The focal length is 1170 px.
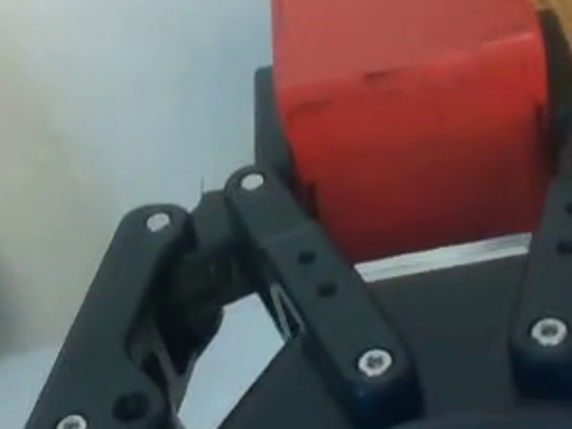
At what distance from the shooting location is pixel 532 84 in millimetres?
196

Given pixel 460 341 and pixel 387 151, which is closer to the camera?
pixel 460 341

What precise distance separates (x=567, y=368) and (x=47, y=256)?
346 millimetres

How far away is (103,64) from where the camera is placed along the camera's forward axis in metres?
0.395

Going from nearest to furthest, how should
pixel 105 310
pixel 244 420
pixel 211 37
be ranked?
pixel 244 420, pixel 105 310, pixel 211 37

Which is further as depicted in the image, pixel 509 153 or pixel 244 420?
pixel 509 153

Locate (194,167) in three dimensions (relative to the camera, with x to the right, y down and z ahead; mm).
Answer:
(-33, -17, 424)

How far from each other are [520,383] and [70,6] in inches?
10.92

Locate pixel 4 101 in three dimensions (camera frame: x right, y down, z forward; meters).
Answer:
(-0.097, -0.039, 0.405)

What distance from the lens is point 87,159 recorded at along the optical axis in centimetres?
42.2

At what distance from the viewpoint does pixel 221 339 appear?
0.480 metres

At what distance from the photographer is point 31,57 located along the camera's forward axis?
1.291 ft

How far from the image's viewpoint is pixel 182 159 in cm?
42.1

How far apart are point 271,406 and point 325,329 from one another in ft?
0.038

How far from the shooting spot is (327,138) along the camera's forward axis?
0.202m

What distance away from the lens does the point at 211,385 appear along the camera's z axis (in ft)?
1.646

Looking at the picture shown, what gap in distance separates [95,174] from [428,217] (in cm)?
23.4

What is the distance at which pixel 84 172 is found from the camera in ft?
1.399

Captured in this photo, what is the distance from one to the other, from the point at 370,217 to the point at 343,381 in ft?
0.262

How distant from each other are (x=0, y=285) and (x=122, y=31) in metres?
0.132

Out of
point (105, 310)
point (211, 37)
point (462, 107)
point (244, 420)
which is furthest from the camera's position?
point (211, 37)

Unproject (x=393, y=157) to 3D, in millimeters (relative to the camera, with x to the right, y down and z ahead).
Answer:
(19, -10, 205)

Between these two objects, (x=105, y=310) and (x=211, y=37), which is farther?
(x=211, y=37)
